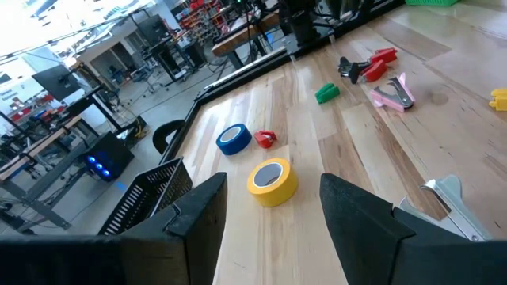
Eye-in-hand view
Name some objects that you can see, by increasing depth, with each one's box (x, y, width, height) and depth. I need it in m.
metal clamp: [399, 175, 94, 66]; 0.183 m
yellow tape roll: [247, 158, 51, 49]; 0.316 m
red plastic clip: [360, 60, 27, 22]; 0.401 m
red black spring clamp: [338, 48, 59, 36]; 0.404 m
red plastic clip: [254, 131, 23, 18]; 0.410 m
red plastic clip: [369, 48, 29, 15]; 0.424 m
green plastic clip: [315, 83, 25, 21]; 0.430 m
blue tape roll: [216, 124, 36, 31]; 0.447 m
black plastic basket: [98, 158, 95, 77]; 0.461 m
black monitor: [32, 65, 49, 36]; 3.331 m
black monitor: [138, 15, 31, 31]; 4.523 m

